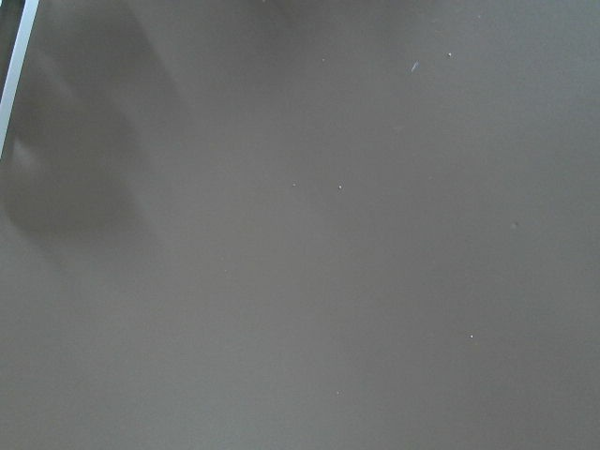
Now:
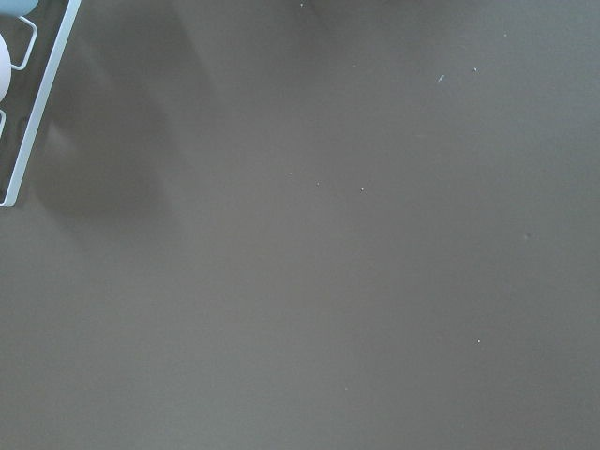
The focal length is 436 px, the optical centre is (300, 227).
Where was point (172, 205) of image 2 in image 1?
[146, 217]
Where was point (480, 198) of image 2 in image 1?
[463, 188]
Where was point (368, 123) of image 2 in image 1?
[342, 118]
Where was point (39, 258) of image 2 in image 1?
[15, 280]
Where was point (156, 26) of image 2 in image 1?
[115, 33]
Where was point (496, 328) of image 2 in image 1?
[488, 322]
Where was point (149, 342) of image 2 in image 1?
[133, 359]
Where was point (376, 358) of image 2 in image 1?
[366, 360]
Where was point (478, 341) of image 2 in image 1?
[470, 337]
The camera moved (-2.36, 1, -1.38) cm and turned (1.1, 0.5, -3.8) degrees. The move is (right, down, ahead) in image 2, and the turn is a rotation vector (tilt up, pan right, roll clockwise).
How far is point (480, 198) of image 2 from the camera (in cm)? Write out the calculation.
In image 1: (463, 188)
Lens distortion: small
With the camera's turn undone = (463, 188) rotated by (-1.1, -0.5, 3.8) degrees = (460, 207)
Parallax in x = 460 - 480 = -20 px
Pixels from centre = 460 - 300 = 160 px
Depth = (focal length × move right - pixels from centre × move ahead) / parallax = (436 × (-2.36) - 160 × (-1.38)) / (-20) = (-1028.96 - (-220.8)) / (-20) = -808.16 / (-20) = 40.4 cm
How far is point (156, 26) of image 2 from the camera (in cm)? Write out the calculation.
In image 1: (115, 33)
Lens distortion: small
With the camera's turn undone = (115, 33) rotated by (-1.1, -0.5, 3.8) degrees = (125, 30)
Parallax in x = 125 - 156 = -31 px
Pixels from centre = 125 - 300 = -175 px
Depth = (focal length × move right - pixels from centre × move ahead) / parallax = (436 × (-2.36) - (-175) × (-1.38)) / (-31) = (-1028.96 - 241.5) / (-31) = -1270.46 / (-31) = 41.0 cm
